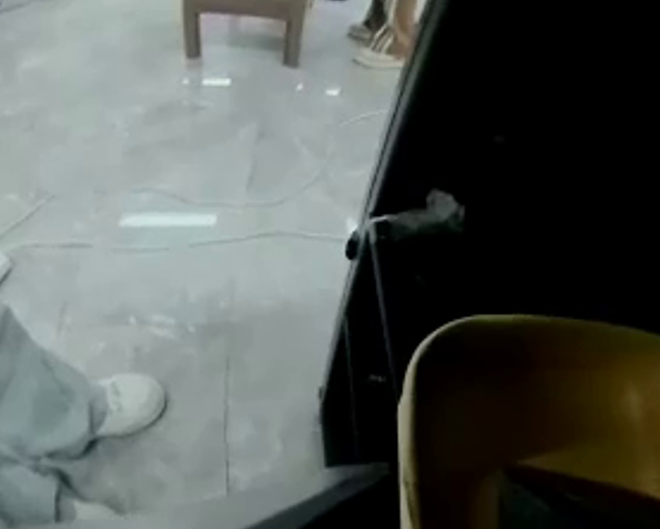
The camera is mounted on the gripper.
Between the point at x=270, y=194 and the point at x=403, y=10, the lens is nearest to the point at x=270, y=194.
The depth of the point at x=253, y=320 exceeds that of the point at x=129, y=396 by 126mm.
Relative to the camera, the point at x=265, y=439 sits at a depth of 674mm.
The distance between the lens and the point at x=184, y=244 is 880mm.
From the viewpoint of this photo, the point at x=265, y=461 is 655mm away.
